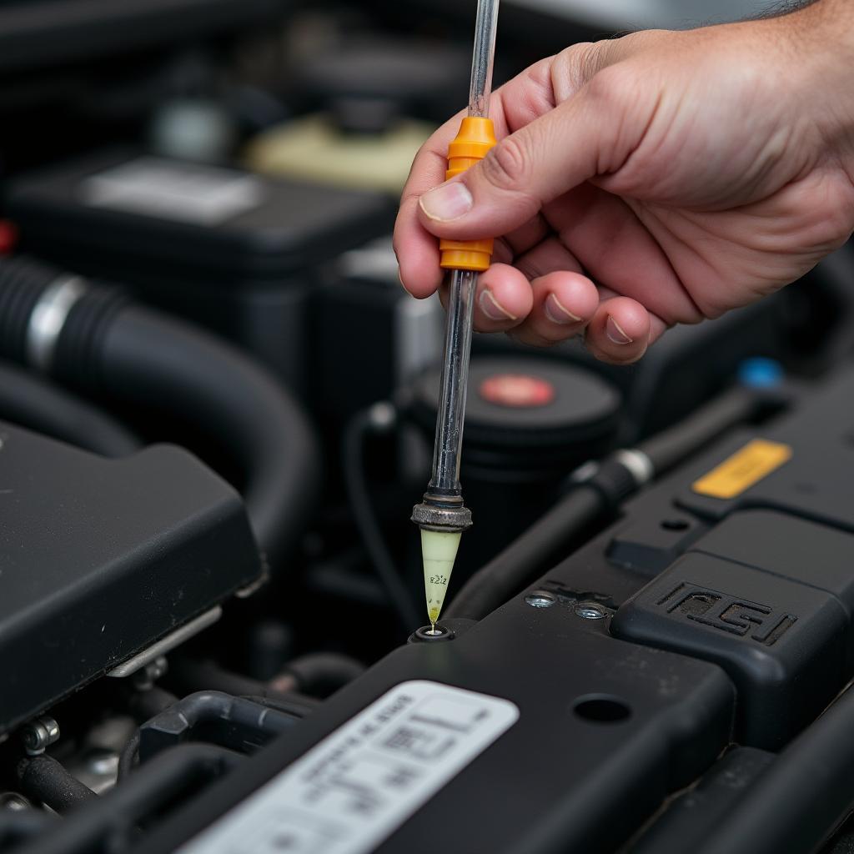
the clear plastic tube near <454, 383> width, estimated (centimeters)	0.7
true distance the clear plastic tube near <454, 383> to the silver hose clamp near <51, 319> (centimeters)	24.4
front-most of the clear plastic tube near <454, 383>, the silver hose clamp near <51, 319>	clear plastic tube
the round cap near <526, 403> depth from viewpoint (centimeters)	70.5
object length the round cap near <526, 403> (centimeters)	7.5
